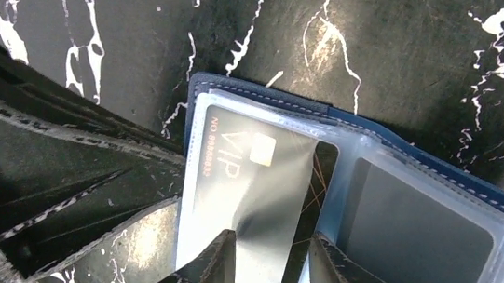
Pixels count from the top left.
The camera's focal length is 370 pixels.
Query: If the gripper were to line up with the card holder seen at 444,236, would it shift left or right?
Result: Right
